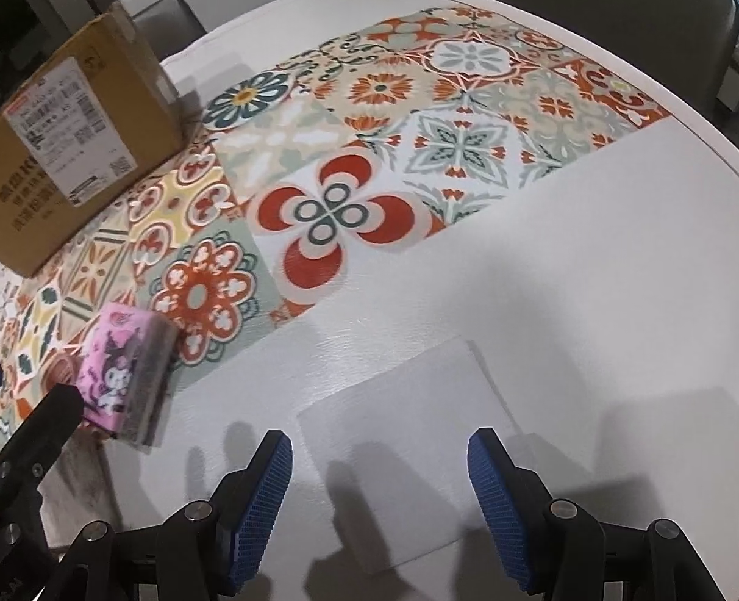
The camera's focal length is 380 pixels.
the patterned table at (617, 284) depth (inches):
6.1
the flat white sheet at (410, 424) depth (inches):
5.8
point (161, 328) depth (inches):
7.0
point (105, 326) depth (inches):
6.9
